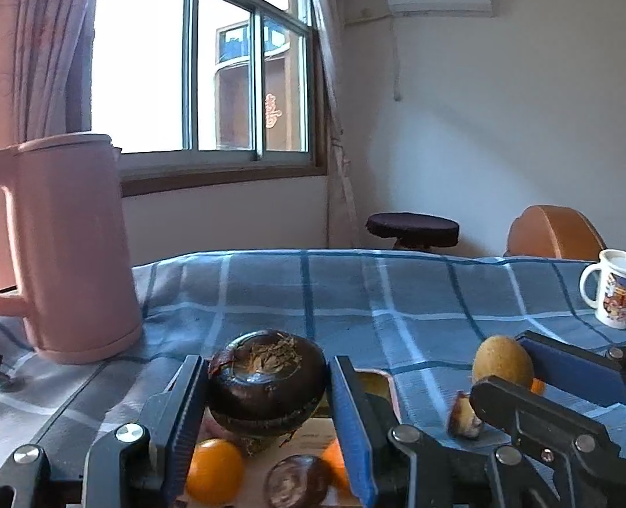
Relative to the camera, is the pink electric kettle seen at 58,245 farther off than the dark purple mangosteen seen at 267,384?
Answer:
Yep.
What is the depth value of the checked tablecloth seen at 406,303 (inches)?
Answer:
17.1
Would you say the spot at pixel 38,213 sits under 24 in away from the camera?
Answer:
Yep.
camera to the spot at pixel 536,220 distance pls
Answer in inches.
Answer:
56.9
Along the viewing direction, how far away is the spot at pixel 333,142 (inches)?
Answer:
98.4
